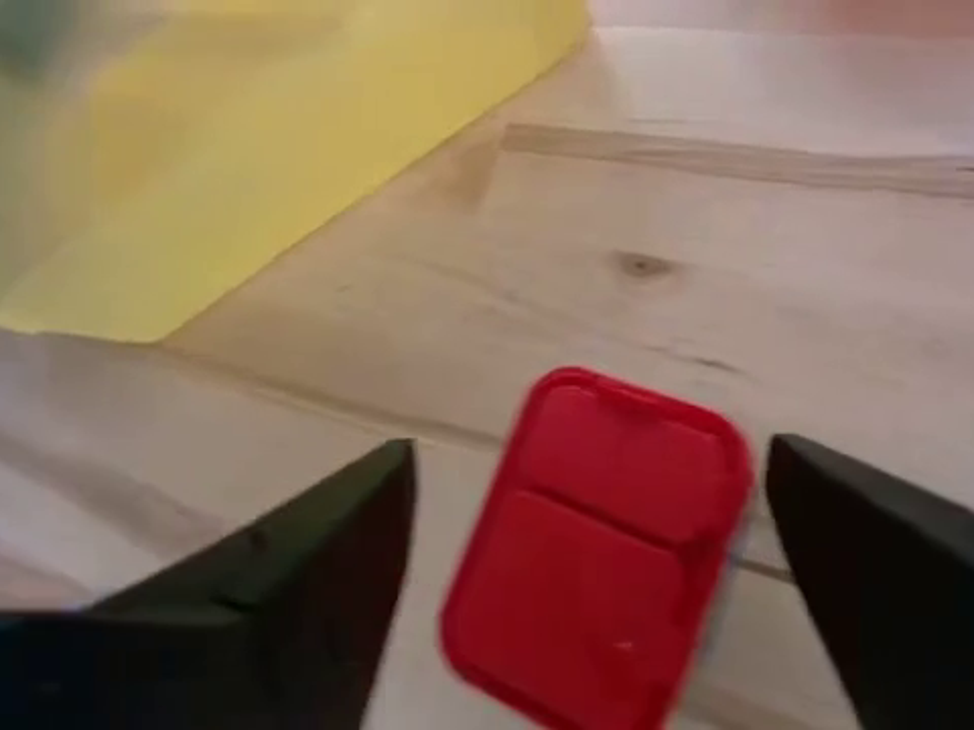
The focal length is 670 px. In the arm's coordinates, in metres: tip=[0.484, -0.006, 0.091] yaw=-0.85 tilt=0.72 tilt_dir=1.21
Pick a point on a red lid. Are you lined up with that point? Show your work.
Red lid: at (581, 591)
Spot straight below the gripper: (634, 480)
Gap right in the image ≈ -0.011 m
Gap up in the image ≈ -0.020 m
Image right, in the arm's axes = (cos(yaw), sin(yaw)) = (cos(-0.85), sin(-0.85)) = (0.660, -0.751)
Image up, in the arm's axes = (-sin(yaw), cos(yaw)) = (0.751, 0.660)
Move = gap right × image right + gap up × image up = -0.011 × (0.660, -0.751) + (-0.020) × (0.751, 0.660) = (-0.022, -0.005) m
Goal = tip + move = (0.484, -0.006) + (-0.022, -0.005) = (0.462, -0.011) m
Distance to move = √((-0.022)² + (-0.005)²) = 0.023 m
Lined up (within 0.02 m)? 0.023 ≥ 0.02, so no
